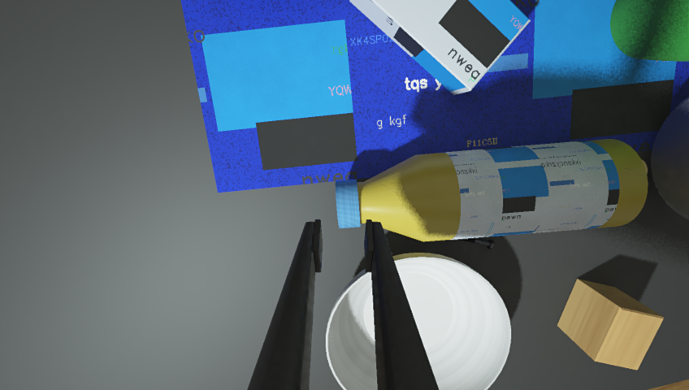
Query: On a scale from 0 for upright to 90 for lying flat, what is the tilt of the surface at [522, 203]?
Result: approx. 88°
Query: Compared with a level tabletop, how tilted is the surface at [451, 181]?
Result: approx. 31°
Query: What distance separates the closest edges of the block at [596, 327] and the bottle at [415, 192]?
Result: approx. 0.053 m
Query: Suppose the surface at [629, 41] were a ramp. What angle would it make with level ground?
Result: approx. 77°
